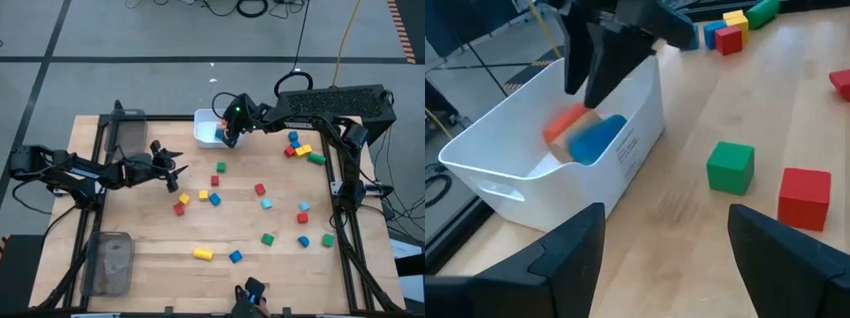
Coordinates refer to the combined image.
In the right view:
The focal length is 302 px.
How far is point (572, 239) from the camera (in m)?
0.077
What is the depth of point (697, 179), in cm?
27.1
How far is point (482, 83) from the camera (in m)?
3.351
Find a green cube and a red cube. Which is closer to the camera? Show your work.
Green cube: at (730, 166), depth: about 23.1 cm
Red cube: at (804, 196), depth: about 19.4 cm
Depths: 19.4 < 23.1
Closer to the camera: red cube
